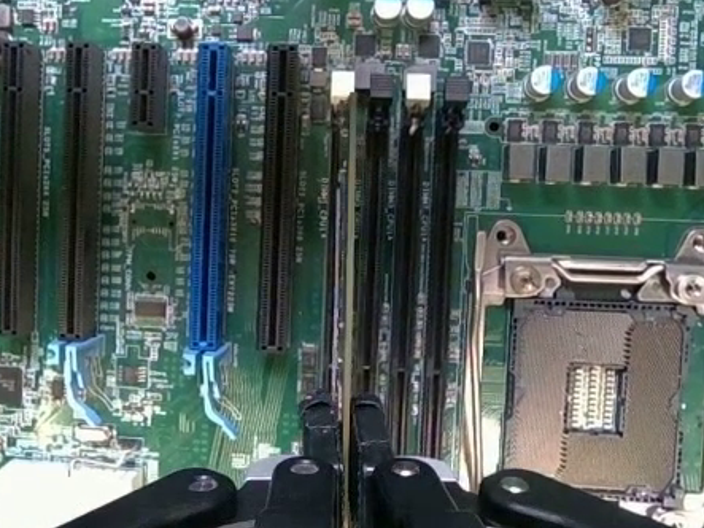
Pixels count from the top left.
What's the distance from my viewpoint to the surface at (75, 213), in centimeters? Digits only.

18.4

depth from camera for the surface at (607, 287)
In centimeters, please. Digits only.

19.1

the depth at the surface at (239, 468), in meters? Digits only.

0.196

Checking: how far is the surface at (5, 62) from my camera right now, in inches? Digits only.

6.9

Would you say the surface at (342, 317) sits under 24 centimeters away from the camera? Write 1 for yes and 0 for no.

1

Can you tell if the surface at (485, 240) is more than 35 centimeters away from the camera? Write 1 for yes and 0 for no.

0

